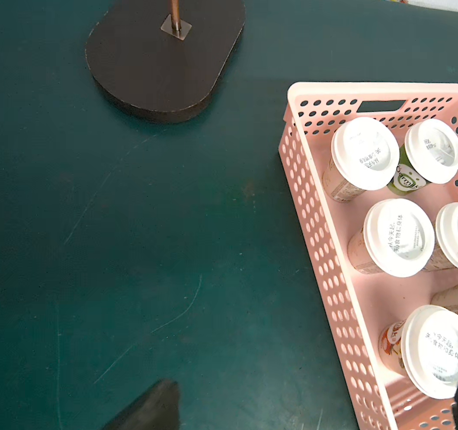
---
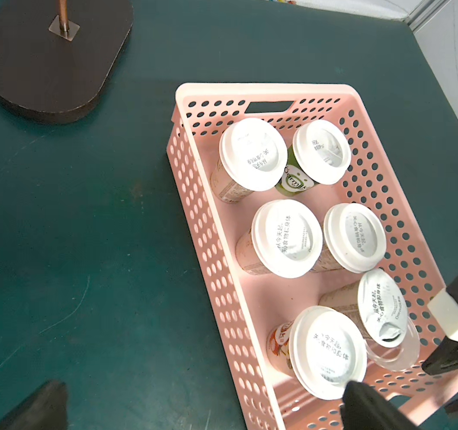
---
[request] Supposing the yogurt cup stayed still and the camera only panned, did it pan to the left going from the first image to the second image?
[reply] no
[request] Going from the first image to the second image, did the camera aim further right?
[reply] yes
